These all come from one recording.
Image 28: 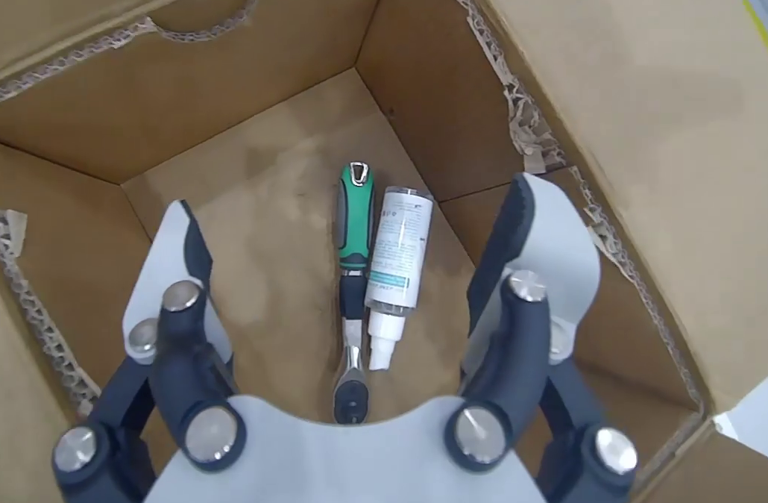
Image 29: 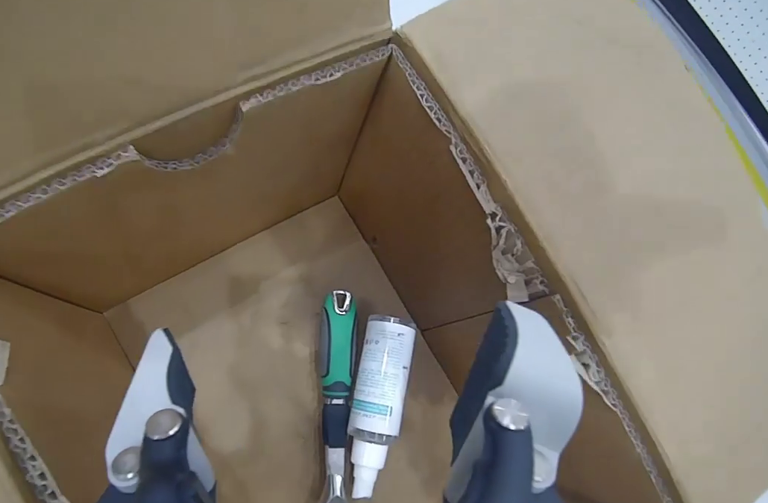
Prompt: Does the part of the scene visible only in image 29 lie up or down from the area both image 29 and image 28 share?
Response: up

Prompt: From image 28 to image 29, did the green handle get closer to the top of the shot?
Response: no

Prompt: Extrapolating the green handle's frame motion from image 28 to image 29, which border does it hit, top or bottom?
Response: bottom

